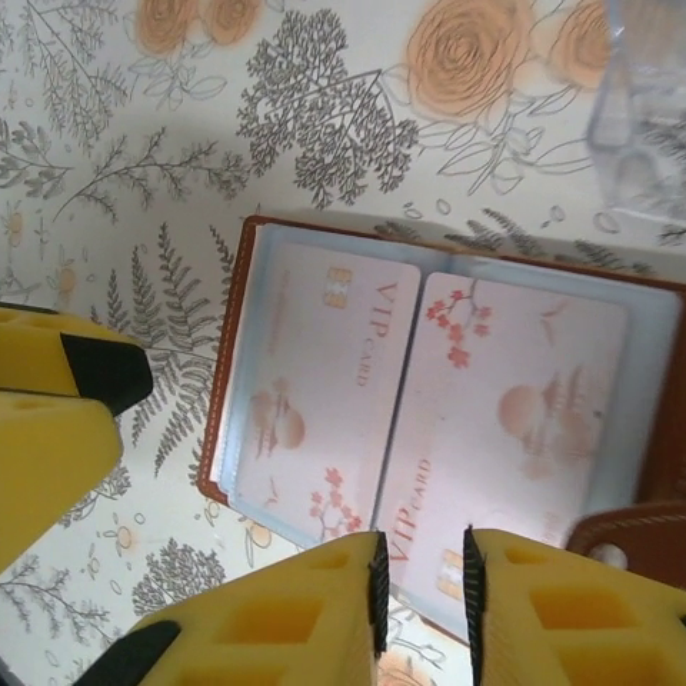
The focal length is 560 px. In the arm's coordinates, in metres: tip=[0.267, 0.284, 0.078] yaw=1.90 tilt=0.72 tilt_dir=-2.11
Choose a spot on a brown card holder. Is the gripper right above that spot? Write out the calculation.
Brown card holder: pixel (680, 532)
Spot straight below the gripper: (524, 502)
Error right in the image ≈ 0.037 m
Error up in the image ≈ -0.001 m
Image right, in the arm's axes = (cos(yaw), sin(yaw)) = (cos(1.90), sin(1.90)) = (-0.323, 0.946)
Image up, in the arm's axes = (-sin(yaw), cos(yaw)) = (-0.946, -0.323)
Move = error right × image right + error up × image up = 0.037 × (-0.323, 0.946) + (-0.001) × (-0.946, -0.323) = (-0.011, 0.035) m
Goal = tip + move = (0.267, 0.284) + (-0.011, 0.035) = (0.256, 0.319) m
Length of the move = √((-0.011)² + 0.035²) = 0.037 m
Lined up (within 0.02 m)? 0.037 ≥ 0.02, so no
